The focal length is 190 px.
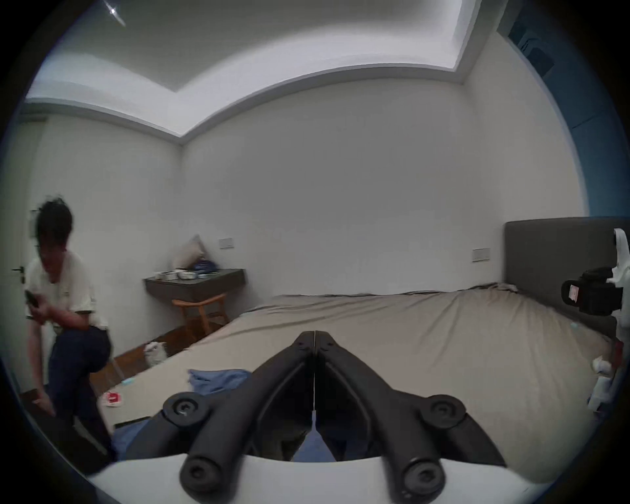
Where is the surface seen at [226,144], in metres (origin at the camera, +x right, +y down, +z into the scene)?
(-0.907, -1.107, 1.562)

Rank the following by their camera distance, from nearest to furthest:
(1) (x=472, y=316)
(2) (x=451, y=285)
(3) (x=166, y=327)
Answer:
(1) (x=472, y=316) → (2) (x=451, y=285) → (3) (x=166, y=327)

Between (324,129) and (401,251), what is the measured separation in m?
1.127

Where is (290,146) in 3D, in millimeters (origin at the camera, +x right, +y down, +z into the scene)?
(-206, -885, 1385)

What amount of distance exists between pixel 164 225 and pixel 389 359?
2.329 metres

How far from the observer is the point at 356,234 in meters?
1.329

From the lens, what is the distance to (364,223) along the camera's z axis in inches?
51.30

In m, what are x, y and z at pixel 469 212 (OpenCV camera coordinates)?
(1.152, -0.302, 1.068)

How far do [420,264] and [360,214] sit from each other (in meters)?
0.573

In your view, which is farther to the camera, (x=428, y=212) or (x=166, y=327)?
(x=166, y=327)

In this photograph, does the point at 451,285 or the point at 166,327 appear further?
the point at 166,327

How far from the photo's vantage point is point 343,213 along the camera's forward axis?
4.389ft

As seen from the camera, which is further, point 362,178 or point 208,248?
point 208,248

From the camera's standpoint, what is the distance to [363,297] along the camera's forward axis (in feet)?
4.325

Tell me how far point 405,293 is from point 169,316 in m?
2.339

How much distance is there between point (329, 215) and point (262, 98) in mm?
1347

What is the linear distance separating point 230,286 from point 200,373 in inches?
38.68

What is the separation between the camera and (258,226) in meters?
1.543

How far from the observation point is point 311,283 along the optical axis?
1.462 metres

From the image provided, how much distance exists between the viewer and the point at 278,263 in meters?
1.527

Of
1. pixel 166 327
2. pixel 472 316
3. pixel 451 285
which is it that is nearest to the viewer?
pixel 472 316

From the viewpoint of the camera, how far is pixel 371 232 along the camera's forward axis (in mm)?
1297

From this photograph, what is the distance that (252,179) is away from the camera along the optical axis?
4.958 feet
